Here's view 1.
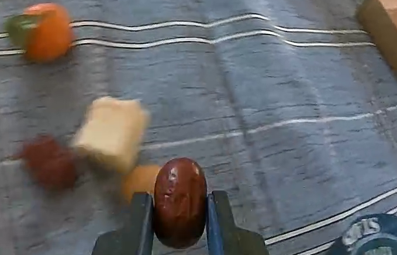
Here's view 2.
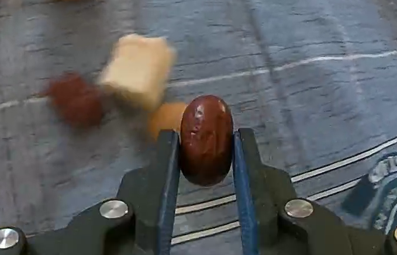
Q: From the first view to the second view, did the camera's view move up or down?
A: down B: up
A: A
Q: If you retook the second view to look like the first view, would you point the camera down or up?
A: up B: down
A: A
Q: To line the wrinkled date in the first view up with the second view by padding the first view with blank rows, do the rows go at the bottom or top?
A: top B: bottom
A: B
